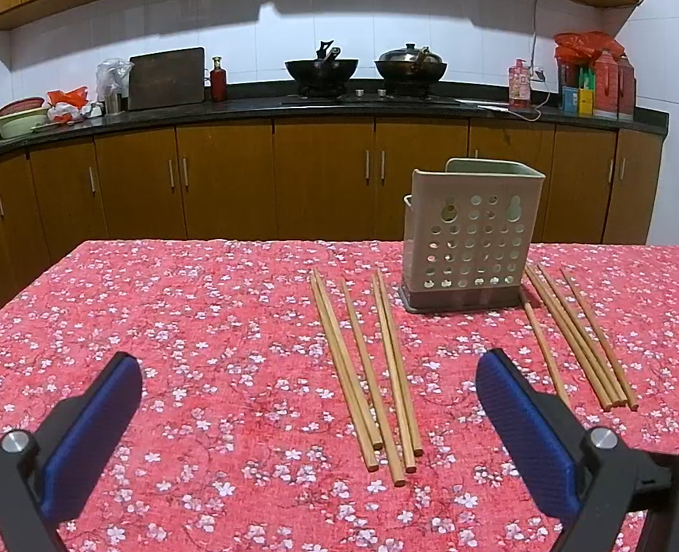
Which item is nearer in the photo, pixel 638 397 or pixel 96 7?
pixel 638 397

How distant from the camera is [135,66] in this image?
164.6 centimetres

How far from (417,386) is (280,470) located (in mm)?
126

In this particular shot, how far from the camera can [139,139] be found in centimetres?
135.4

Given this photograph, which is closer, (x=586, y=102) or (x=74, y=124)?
(x=74, y=124)

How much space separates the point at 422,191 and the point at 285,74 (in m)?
1.74

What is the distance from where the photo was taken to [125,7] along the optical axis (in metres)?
1.54

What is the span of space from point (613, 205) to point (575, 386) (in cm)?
178.3

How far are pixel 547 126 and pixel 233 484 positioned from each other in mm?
1694

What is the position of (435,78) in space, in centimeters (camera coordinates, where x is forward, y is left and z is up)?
(154.1, -42.3, 83.5)

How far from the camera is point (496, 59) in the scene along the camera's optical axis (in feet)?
5.89

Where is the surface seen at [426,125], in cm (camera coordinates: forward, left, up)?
(141.2, -33.4, 55.8)

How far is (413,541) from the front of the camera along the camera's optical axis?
0.18m

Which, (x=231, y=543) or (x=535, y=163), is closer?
(x=231, y=543)

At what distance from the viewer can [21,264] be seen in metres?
1.33

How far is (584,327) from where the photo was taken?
14.00 inches

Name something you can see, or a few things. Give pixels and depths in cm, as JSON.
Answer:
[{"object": "pale holder", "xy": [471, 236], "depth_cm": 36.4}, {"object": "worktop", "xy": [183, 341], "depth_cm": 34.2}]

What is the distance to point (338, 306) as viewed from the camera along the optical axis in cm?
40.9
